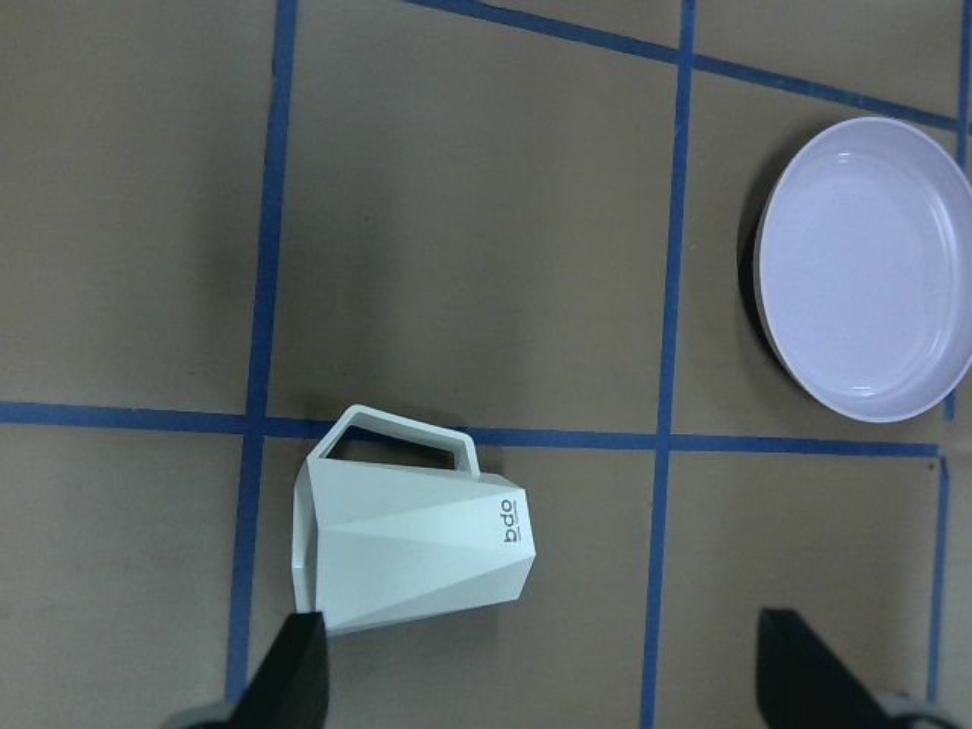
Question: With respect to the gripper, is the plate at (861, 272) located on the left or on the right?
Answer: right

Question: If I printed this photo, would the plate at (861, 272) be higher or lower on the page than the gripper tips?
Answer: higher

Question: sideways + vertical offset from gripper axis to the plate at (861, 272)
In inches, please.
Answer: 9.5 to the right, 3.5 up

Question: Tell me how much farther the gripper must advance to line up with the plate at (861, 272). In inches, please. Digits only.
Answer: 13.0

